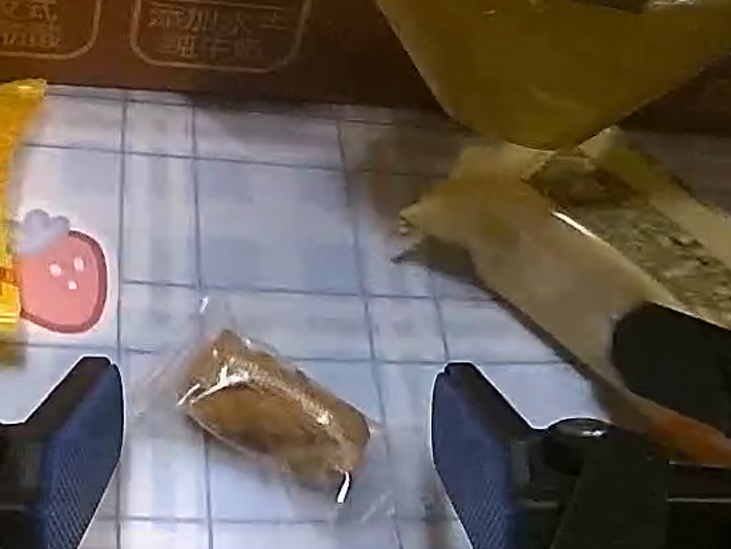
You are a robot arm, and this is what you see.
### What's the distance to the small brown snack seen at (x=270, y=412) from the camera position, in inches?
7.2 in

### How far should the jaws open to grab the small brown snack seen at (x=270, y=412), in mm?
19 mm

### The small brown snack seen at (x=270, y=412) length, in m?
0.039 m

